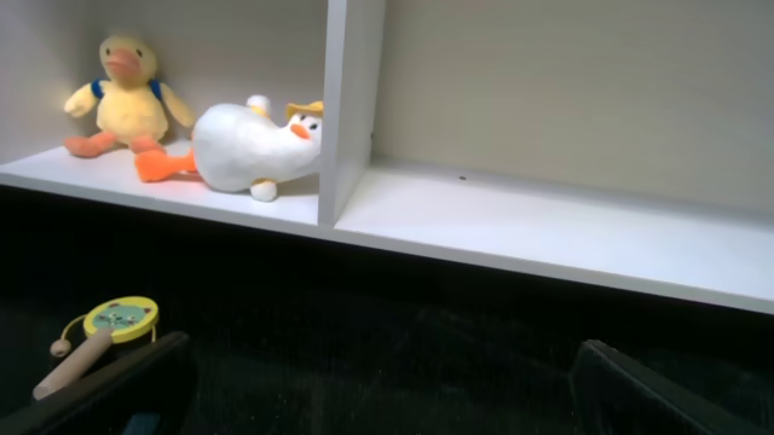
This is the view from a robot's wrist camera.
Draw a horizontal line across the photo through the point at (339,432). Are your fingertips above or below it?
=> In the photo, the fingertips are above the point at (339,432).
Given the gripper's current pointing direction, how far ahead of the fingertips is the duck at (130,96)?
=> Still 335 mm.
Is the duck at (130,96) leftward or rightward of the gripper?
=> Should be left.
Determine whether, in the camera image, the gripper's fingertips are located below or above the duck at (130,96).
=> In the camera image, the gripper's fingertips are below the duck at (130,96).
